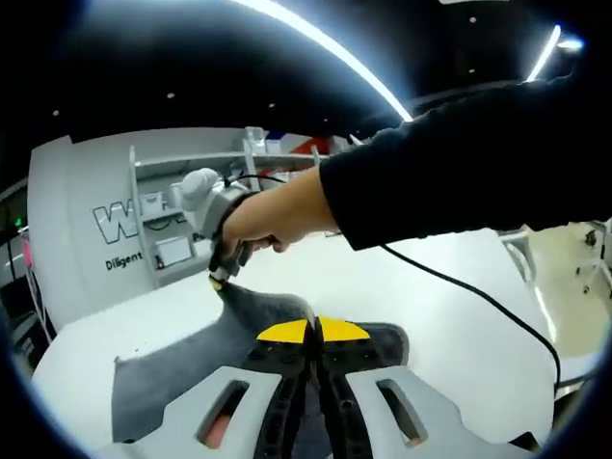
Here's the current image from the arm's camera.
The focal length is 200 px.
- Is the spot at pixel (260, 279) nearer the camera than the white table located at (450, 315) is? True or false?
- False.
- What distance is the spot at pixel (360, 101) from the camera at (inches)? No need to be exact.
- Around 136 in.
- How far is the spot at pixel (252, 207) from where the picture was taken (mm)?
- It's roughly 210 mm from the lens.
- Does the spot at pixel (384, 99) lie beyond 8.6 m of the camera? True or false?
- False.
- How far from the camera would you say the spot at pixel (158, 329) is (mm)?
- About 364 mm.
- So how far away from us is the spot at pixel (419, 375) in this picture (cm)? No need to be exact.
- It's 15 cm away.
